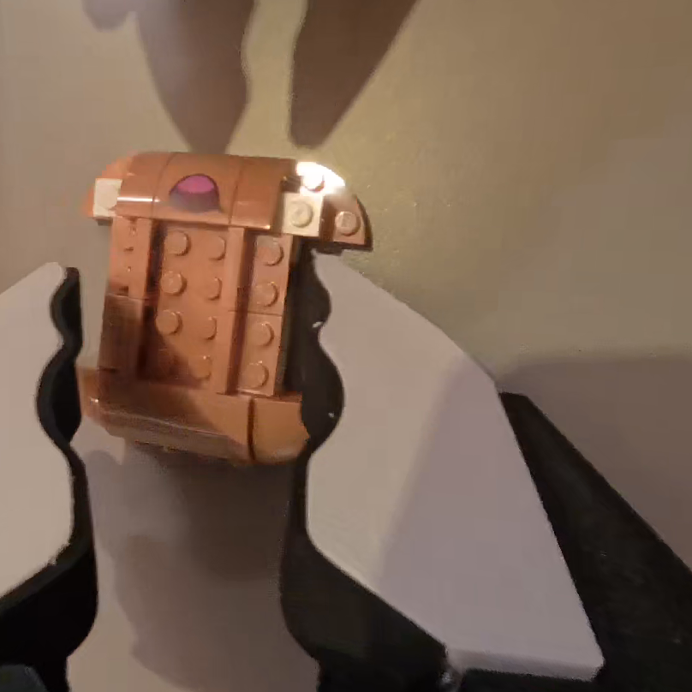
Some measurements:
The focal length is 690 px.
(1) What's the depth of the spot at pixel (x=354, y=527) in this frame?
Solution: 3 inches
(2) What's the depth of the spot at pixel (x=176, y=221) in this frame?
Solution: 5 inches
(3) What's the depth of the spot at pixel (x=441, y=564) in this frame?
Solution: 3 inches
(4) What's the depth of the spot at pixel (x=206, y=510) in this frame?
Solution: 6 inches
(5) What's the depth of the spot at pixel (x=684, y=195) in this frame?
Solution: 6 inches
(6) What's the depth of the spot at pixel (x=171, y=1) in this frame?
Solution: 6 inches
(7) Please give distance of the spot at pixel (x=203, y=376) from the spot at pixel (x=171, y=1).
Solution: 3 inches
